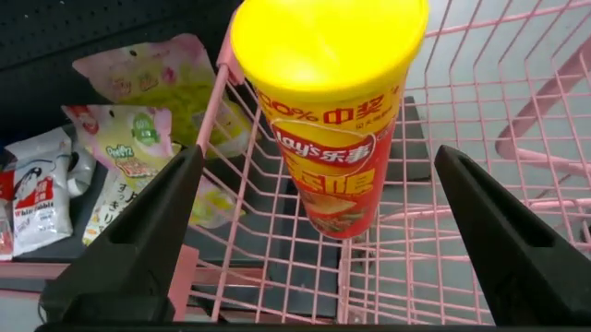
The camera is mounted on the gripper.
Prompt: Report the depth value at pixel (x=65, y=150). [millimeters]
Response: 560 millimeters

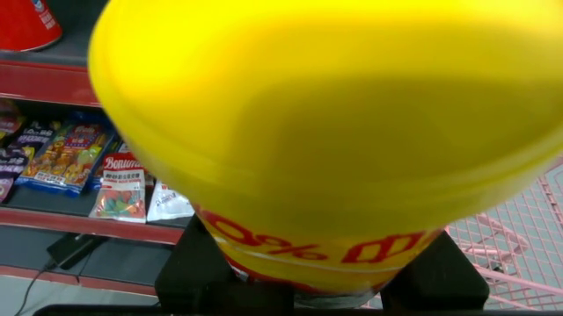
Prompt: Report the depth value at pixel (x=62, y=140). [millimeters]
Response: 727 millimeters

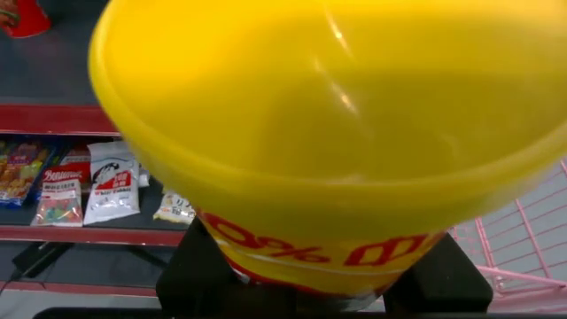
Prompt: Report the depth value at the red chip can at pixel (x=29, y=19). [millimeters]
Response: 457 millimeters

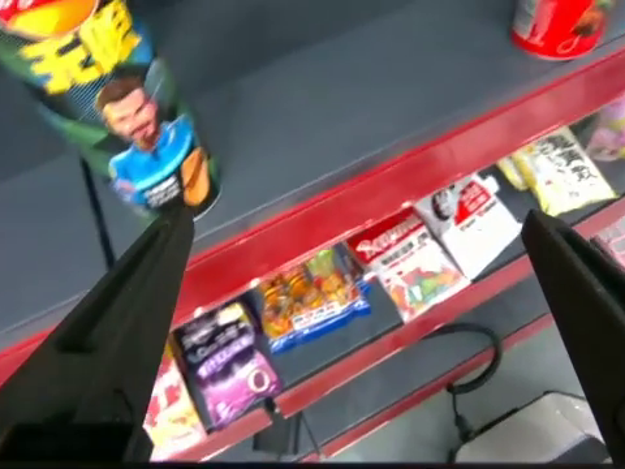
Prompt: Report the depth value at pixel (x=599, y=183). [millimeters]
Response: 714 millimeters

